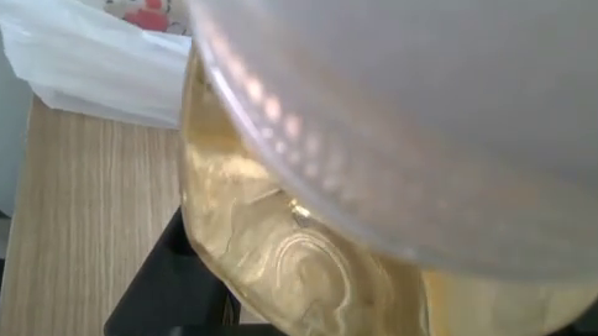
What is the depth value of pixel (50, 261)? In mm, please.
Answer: The camera is 269 mm from pixel (50, 261).
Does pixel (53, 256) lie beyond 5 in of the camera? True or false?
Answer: true
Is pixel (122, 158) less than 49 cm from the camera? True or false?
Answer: true
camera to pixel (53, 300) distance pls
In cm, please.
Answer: About 25.7 cm from the camera.
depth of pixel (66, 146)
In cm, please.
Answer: 32.1 cm.
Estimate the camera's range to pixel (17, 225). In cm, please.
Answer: 27.6 cm or so.
